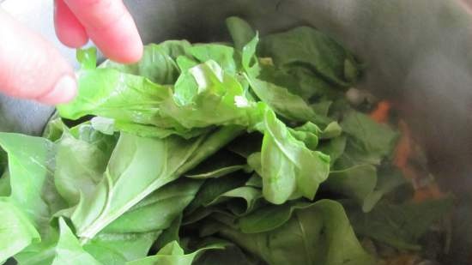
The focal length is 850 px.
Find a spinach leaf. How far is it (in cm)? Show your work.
Pixel: (130, 179)
Edges: (75, 227), (201, 138)
Span in the image = √((201 − 75)² + (227 − 138)²) = 154 px
Physical span ≈ 5.5 cm
Distance from the camera = focal length × physical span ÷ span in the image = 850 × 5.5 ÷ 154 = 30.4 cm
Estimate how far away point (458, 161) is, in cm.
33.5
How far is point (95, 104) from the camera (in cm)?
31.2
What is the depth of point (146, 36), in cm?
38.0
